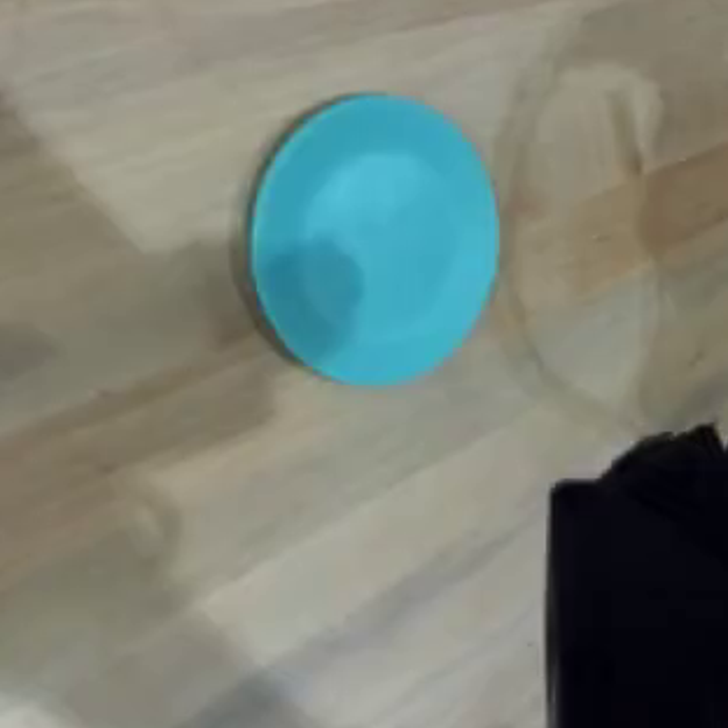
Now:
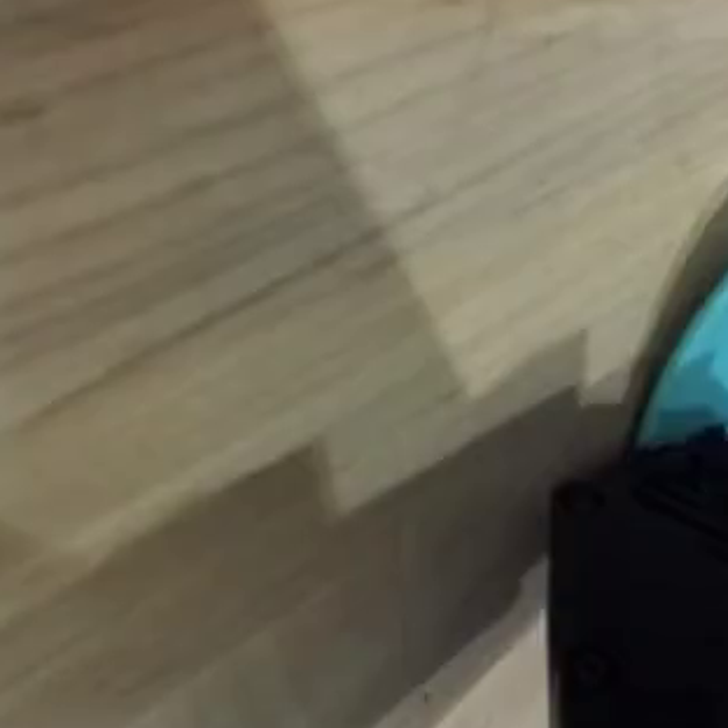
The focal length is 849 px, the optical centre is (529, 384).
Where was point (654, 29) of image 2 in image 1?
[160, 10]
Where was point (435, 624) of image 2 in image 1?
[92, 340]
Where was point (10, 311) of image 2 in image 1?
out of view
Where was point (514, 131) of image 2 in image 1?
[59, 60]
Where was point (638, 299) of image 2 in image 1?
[218, 166]
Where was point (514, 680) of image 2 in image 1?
[194, 413]
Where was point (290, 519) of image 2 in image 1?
out of view
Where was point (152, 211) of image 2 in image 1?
out of view
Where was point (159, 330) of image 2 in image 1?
out of view
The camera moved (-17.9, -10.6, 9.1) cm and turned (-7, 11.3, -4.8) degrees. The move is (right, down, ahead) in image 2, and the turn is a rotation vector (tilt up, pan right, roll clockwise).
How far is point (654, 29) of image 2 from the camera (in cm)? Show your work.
Same point in image 1: (160, 10)
Lens distortion: small
Without the rotation = (160, 10) rotated by (7, -11.3, 4.8) degrees = (-53, -221)
Parallax in x = -53 - 654 = -707 px
Pixels from centre = -53 - 529 = -582 px
Depth = (focal length * move right - pixels from centre * move ahead) / parallax = (849 * (-17.9) - (-582) * 9.1) / (-707) = (-15197.1 - (-5296.2)) / (-707) = -9900.9 / (-707) = 14.0 cm
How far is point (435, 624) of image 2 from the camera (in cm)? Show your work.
Same point in image 1: (92, 340)
Lens distortion: small
Without the rotation = (92, 340) rotated by (7, -11.3, 4.8) degrees = (-147, 171)
Parallax in x = -147 - 435 = -582 px
Pixels from centre = -147 - 529 = -676 px
Depth = (focal length * move right - pixels from centre * move ahead) / parallax = (849 * (-17.9) - (-676) * 9.1) / (-582) = (-15197.1 - (-6151.6)) / (-582) = -9045.5 / (-582) = 15.5 cm
